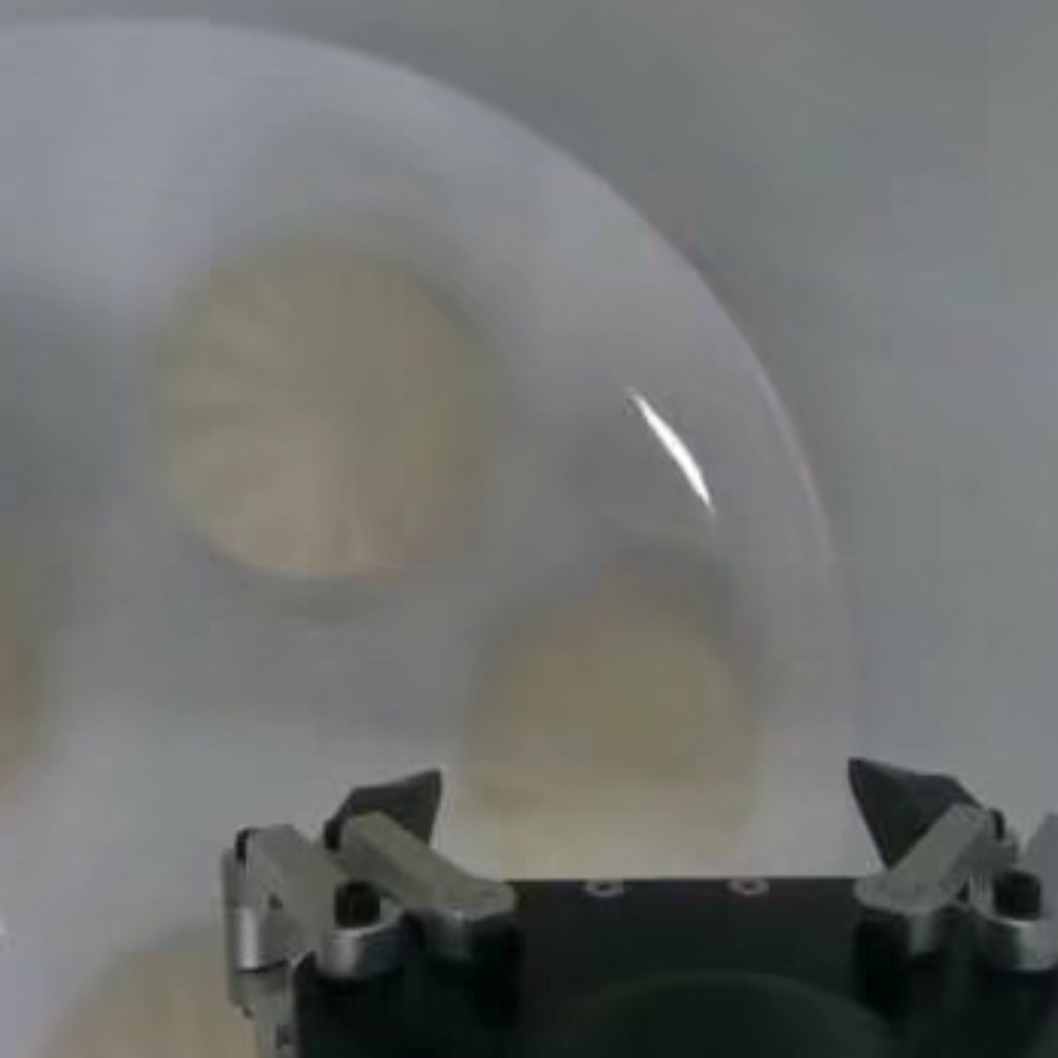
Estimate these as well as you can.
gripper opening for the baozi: 8.1 centimeters
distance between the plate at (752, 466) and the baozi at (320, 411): 11.5 centimeters
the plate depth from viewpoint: 27.6 centimeters
